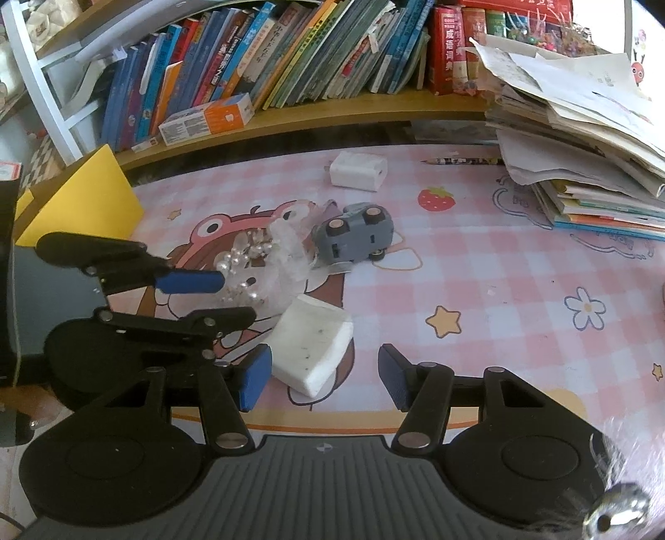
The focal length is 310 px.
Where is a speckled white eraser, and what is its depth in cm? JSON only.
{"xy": [310, 338], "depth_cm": 18.3}
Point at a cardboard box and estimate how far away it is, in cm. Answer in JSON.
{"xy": [232, 113], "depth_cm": 39.0}
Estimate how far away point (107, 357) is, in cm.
11.1
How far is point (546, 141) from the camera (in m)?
0.22
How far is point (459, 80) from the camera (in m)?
0.36
